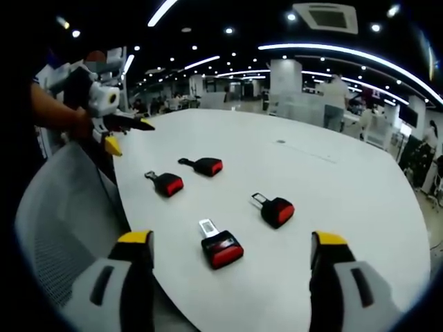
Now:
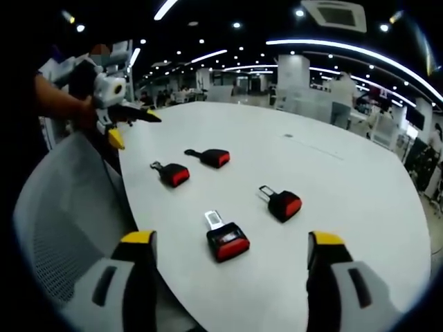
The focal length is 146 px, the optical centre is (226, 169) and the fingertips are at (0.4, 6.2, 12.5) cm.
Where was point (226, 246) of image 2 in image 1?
[221, 254]
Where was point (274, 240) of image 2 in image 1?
[268, 246]
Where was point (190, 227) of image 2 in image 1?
[185, 236]
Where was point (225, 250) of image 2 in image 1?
[220, 258]
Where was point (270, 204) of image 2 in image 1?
[263, 211]
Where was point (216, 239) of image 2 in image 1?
[211, 247]
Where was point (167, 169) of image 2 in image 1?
[161, 179]
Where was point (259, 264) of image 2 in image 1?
[253, 270]
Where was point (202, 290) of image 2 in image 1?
[199, 296]
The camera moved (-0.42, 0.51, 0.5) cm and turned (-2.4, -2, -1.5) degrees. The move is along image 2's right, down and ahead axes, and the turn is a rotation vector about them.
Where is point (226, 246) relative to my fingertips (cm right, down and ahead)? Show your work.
In image 1: (221, 254)
Lens distortion: too large to triangulate
Depth: about 16.5 cm
Right of the camera: about 0.1 cm
Down from the camera: about 9.6 cm
Offset = (right, down, depth) - fingertips = (0.1, 9.6, 16.5) - (0.4, 6.2, 12.5) = (-0.3, 3.4, 4.0) cm
Would the fingertips close on that exact spot? no
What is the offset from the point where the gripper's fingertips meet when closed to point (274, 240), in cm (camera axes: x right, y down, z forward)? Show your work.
In image 1: (268, 246)
Lens distortion: too large to triangulate
Depth: about 19.4 cm
Right of the camera: about 7.3 cm
Down from the camera: about 10.6 cm
Offset = (right, down, depth) - fingertips = (7.3, 10.6, 19.4) - (0.4, 6.2, 12.5) = (6.9, 4.4, 6.9) cm
Would the fingertips close on that exact spot? no
